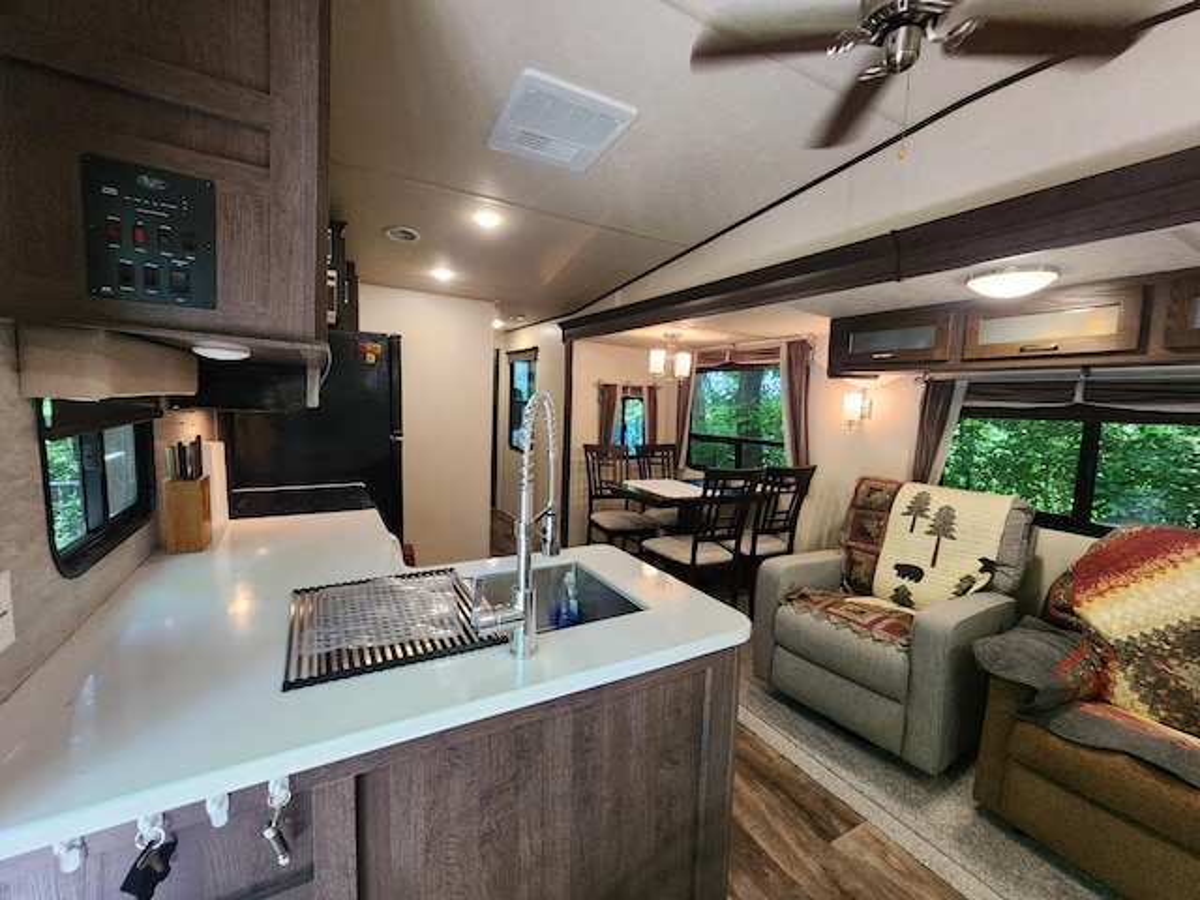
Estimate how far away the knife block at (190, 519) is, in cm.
159.2
